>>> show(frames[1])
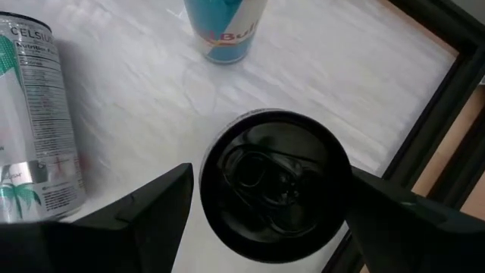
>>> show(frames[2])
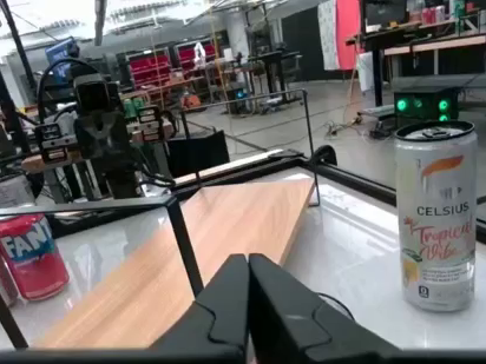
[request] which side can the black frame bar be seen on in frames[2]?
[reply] left
